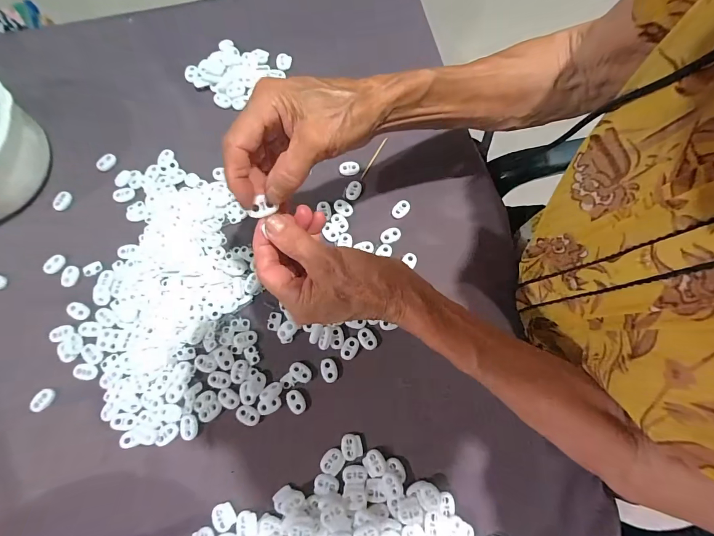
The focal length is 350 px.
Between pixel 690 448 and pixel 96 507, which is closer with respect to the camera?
pixel 690 448

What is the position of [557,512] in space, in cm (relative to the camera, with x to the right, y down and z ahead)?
(18.5, 22.5, 32.3)

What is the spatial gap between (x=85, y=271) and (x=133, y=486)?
0.215 m

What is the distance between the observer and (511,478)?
330 millimetres

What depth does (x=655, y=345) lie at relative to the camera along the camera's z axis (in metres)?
0.214

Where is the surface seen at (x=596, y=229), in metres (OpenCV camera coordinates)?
(0.189, -0.030, 0.277)

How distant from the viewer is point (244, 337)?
349 mm

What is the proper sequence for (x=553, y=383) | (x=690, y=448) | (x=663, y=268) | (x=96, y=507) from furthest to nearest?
(x=96, y=507)
(x=553, y=383)
(x=663, y=268)
(x=690, y=448)

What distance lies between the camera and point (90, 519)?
0.311 meters

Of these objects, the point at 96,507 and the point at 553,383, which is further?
the point at 96,507

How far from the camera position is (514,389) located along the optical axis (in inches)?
9.72

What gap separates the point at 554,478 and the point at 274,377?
0.282m

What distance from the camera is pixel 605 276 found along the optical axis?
0.877ft

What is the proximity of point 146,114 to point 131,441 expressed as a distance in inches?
13.99

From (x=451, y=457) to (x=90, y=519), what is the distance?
1.079ft

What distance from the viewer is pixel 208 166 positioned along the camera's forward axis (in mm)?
394

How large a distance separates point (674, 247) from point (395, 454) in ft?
0.884

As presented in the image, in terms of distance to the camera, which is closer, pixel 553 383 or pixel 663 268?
pixel 663 268

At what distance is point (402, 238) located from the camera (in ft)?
1.239

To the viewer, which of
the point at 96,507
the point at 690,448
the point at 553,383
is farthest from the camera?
the point at 96,507

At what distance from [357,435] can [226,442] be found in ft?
0.400

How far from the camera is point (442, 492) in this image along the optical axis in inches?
12.50

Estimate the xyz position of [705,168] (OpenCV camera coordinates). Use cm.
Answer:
(18.9, -5.4, 19.0)
